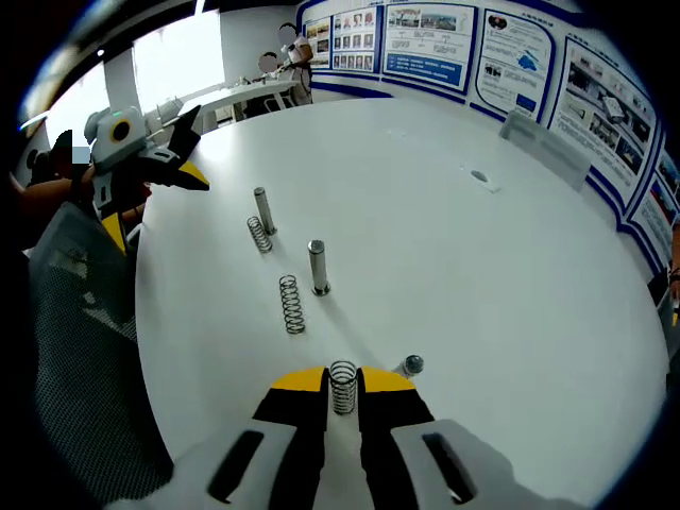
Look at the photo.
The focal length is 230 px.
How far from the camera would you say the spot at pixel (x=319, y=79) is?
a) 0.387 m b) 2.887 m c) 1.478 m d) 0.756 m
b
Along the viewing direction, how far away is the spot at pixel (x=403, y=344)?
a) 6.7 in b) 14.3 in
a
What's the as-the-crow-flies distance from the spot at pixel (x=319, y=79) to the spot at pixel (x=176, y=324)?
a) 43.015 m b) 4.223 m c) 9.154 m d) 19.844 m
b
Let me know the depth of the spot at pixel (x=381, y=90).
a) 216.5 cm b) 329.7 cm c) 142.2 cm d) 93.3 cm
a
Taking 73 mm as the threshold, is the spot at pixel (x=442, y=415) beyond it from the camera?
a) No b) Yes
b
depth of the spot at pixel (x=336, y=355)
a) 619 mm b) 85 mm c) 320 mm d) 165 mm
d
